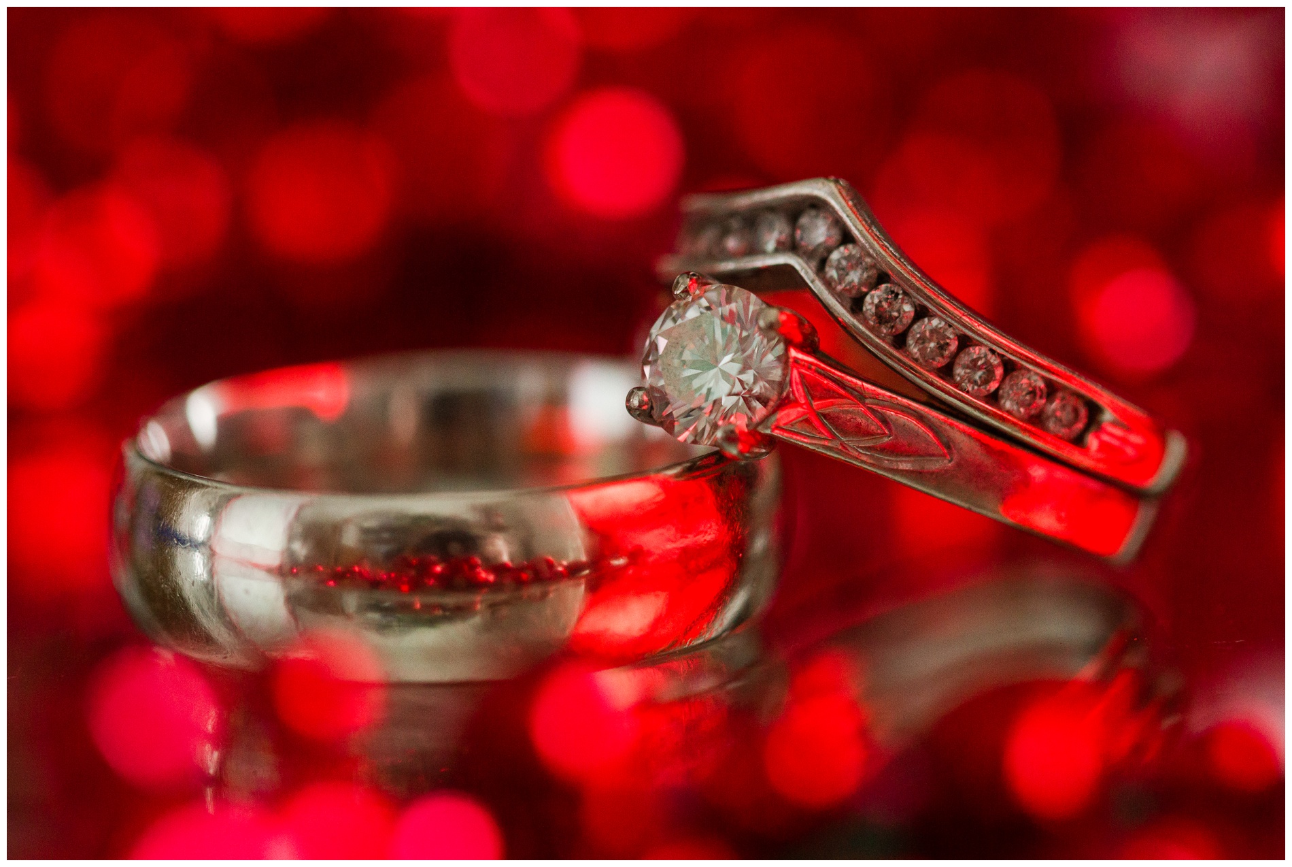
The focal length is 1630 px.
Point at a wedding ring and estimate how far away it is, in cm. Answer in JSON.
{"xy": [437, 517], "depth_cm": 5.0}
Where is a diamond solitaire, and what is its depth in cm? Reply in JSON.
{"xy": [713, 363], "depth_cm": 5.4}
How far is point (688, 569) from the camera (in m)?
0.053
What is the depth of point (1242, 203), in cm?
8.0
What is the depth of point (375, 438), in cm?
7.4
